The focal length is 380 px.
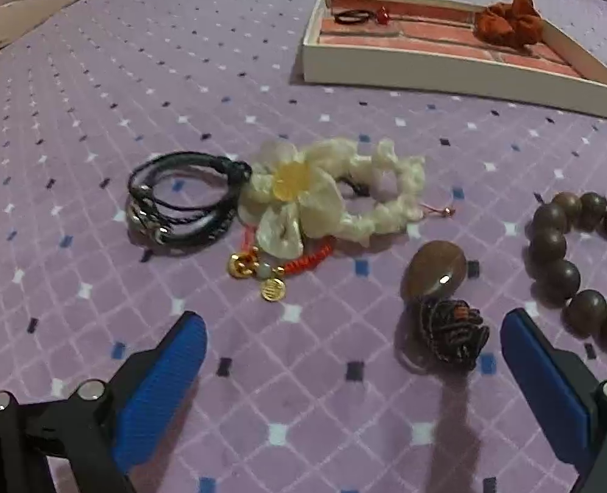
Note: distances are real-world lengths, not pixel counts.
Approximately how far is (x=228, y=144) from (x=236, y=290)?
0.364ft

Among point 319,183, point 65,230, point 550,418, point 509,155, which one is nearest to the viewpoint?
point 550,418

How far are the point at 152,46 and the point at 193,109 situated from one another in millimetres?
211

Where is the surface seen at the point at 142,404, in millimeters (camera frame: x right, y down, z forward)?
(-39, 38, 79)

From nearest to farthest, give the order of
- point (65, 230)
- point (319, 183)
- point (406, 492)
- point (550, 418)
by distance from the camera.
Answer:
point (550, 418), point (406, 492), point (319, 183), point (65, 230)

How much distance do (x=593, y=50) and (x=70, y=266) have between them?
2.240ft

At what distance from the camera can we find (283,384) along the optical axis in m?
0.14

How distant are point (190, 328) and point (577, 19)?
2.884 feet

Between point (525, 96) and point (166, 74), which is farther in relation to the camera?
point (166, 74)

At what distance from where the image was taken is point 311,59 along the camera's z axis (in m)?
0.27

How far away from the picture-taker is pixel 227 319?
155 millimetres

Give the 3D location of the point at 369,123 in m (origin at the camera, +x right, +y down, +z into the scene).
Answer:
(0.044, -0.084, 0.244)

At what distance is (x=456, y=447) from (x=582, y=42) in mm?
630

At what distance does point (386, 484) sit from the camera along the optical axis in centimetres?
11.1

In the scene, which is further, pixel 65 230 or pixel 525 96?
pixel 525 96

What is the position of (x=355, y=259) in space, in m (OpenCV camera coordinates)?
(0.024, 0.006, 0.170)

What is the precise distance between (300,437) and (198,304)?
0.07 meters

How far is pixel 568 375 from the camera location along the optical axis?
7.0 centimetres

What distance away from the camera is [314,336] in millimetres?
148

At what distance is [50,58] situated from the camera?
419 mm

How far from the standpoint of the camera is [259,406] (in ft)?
0.43

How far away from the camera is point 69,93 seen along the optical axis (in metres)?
0.32
